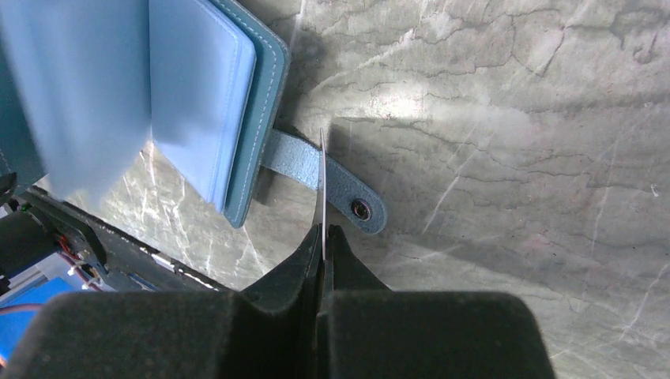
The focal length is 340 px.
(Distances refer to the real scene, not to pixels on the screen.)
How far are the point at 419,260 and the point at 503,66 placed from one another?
0.284ft

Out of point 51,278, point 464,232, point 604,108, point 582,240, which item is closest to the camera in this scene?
point 604,108

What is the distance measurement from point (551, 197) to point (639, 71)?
0.041 meters

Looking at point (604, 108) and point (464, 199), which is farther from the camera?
point (464, 199)

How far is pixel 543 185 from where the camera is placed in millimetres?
107

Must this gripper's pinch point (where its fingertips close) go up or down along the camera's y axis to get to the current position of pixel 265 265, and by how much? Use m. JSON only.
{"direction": "down", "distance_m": 0.031}

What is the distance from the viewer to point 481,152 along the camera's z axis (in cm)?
11.1

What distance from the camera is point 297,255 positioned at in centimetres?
10.5

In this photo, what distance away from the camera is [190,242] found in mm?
257

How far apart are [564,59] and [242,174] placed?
12.1cm

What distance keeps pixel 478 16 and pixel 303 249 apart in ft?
0.277

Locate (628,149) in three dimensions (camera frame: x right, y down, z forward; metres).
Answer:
(0.077, -0.010, 0.091)

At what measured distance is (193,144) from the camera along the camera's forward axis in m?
0.159

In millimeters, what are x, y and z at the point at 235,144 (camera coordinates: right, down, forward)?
(-43, -18, 140)

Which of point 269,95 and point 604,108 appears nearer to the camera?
point 604,108

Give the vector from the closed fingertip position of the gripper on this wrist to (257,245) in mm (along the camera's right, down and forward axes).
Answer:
(-46, 17, 62)

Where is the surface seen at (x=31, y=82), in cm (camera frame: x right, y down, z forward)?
(-10.5, -3.6, 11.5)

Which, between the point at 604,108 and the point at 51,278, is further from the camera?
the point at 51,278

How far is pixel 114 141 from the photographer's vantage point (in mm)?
159

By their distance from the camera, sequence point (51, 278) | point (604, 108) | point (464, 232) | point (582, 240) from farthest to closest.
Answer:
1. point (51, 278)
2. point (464, 232)
3. point (582, 240)
4. point (604, 108)

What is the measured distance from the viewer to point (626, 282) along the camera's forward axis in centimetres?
11.0

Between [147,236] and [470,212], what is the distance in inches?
10.90

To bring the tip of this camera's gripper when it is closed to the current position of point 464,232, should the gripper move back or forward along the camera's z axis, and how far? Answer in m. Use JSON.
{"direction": "back", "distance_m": 0.018}

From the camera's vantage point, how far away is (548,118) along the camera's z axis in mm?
96

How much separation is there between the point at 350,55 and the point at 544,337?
5.26 inches

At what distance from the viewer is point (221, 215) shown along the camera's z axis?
214mm

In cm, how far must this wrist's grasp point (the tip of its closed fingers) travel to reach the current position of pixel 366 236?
2.0
